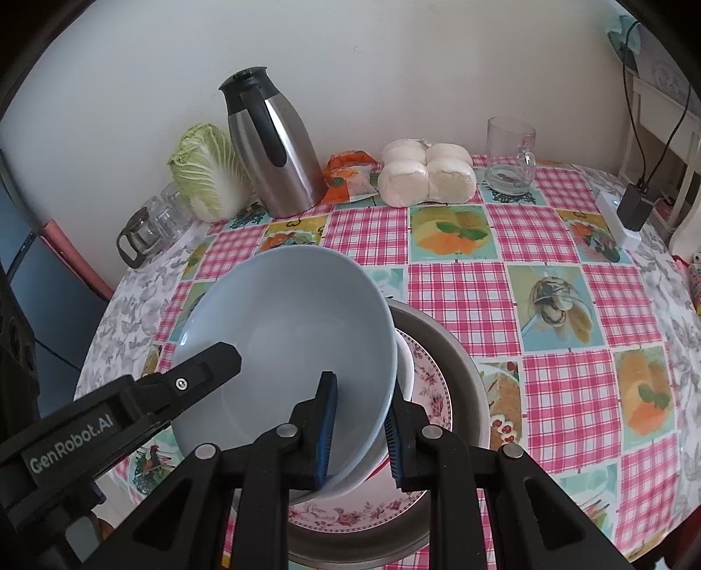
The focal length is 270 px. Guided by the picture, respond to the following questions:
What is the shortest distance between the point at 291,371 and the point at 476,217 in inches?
13.18

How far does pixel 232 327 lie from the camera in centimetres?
14.3

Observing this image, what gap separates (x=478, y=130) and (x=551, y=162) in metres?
0.172

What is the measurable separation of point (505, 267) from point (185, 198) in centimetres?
56.5

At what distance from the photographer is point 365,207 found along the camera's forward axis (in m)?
0.411

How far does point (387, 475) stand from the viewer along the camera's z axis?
0.571 feet

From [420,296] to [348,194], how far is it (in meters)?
0.215

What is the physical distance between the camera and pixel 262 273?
13.8cm

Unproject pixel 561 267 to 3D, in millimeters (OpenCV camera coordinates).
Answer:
(265, -54, 269)

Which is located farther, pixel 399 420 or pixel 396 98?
pixel 396 98

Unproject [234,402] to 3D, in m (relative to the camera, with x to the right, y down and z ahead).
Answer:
(-0.068, 0.052, 0.133)

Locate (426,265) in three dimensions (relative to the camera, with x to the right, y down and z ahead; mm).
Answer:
(88, -54, 321)

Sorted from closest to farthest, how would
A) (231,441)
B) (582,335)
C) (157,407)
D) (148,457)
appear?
(157,407), (231,441), (582,335), (148,457)

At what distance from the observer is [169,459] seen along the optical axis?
0.245 meters

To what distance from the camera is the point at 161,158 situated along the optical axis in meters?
0.515

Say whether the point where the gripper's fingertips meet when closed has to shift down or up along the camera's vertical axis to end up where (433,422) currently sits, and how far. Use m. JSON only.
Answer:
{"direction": "down", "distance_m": 0.048}

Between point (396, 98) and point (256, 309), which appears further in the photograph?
point (396, 98)

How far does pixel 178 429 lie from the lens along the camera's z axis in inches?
4.11

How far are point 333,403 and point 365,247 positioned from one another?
287 mm

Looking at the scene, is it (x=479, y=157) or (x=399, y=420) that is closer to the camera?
(x=399, y=420)

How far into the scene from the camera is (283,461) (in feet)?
0.216

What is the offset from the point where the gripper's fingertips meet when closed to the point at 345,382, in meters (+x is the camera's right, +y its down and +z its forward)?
(-0.006, -0.003, -0.009)

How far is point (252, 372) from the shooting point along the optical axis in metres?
0.143

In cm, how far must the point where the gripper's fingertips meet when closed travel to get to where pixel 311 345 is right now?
3.1

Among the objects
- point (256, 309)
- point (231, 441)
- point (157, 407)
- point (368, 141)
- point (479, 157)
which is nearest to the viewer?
point (157, 407)

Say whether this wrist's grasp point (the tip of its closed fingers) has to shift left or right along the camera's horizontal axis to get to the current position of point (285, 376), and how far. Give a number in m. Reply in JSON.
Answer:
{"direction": "left", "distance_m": 0.039}

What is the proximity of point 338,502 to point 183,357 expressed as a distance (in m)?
0.151
